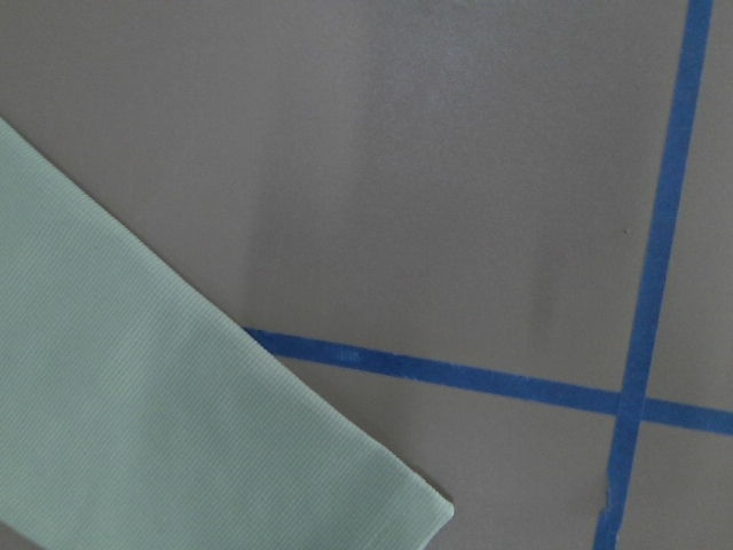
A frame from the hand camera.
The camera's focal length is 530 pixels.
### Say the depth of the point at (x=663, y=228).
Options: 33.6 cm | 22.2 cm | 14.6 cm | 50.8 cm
22.2 cm

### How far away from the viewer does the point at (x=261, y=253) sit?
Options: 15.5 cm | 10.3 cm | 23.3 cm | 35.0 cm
23.3 cm

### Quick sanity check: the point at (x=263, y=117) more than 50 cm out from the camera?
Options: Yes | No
No

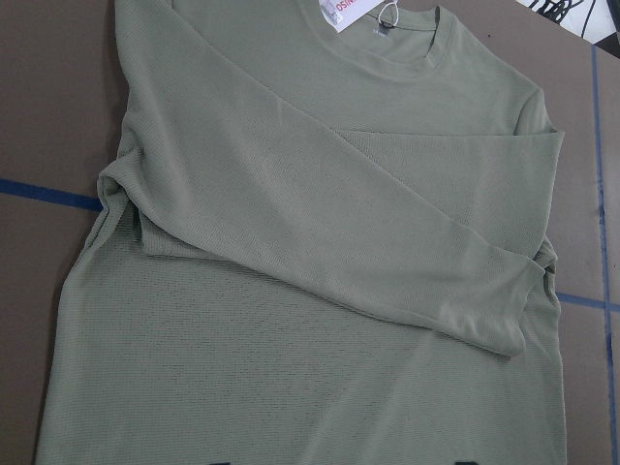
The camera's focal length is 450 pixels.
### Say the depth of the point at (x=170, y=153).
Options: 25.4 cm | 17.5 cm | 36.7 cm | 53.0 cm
36.7 cm

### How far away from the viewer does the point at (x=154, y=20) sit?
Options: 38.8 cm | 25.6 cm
38.8 cm

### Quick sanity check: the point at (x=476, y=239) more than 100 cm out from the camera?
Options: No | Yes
No

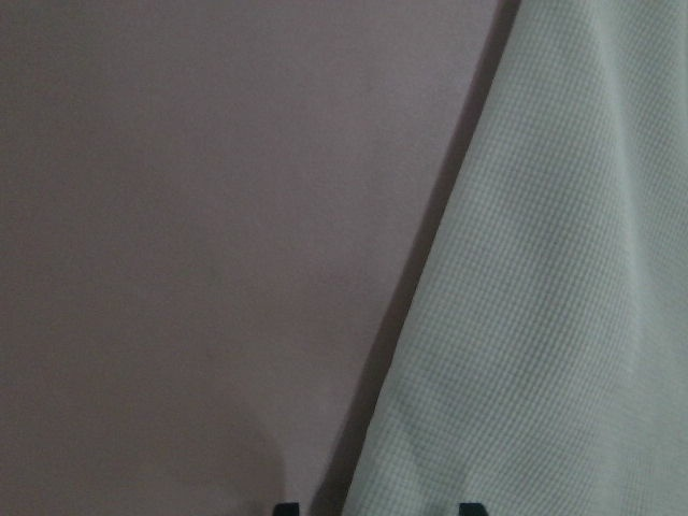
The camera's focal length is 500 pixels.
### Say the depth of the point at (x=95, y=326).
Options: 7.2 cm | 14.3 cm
14.3 cm

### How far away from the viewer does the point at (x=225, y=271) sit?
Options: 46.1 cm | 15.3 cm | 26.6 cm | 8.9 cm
15.3 cm

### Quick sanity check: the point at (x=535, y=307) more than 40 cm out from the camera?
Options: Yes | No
No

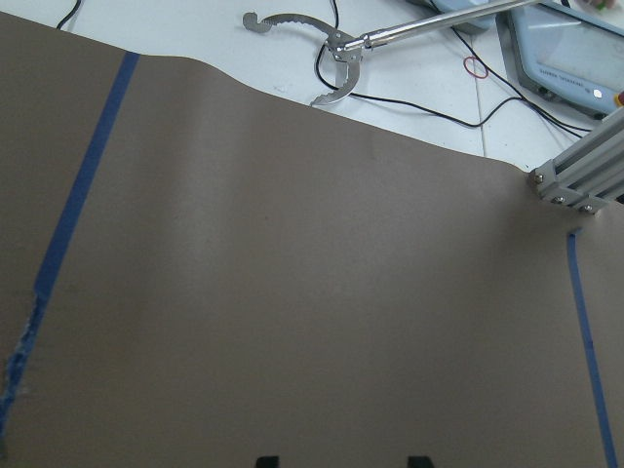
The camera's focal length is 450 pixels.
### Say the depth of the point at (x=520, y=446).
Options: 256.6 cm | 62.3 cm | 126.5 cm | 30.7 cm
30.7 cm

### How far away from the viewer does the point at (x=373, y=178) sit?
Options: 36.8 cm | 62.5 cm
36.8 cm

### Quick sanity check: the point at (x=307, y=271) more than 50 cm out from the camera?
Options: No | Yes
No

